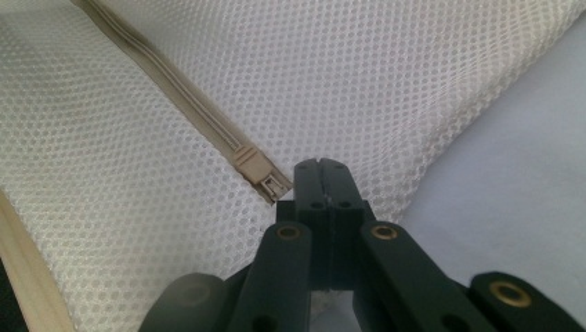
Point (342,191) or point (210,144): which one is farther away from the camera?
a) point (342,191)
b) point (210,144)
b
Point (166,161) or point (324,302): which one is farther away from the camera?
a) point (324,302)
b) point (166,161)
b
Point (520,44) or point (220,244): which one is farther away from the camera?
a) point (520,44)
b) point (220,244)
a
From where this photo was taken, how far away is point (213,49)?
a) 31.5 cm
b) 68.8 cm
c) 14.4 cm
c
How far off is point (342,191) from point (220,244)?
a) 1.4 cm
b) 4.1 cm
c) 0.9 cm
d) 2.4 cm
b
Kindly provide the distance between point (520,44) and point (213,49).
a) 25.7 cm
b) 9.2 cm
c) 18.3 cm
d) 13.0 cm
d
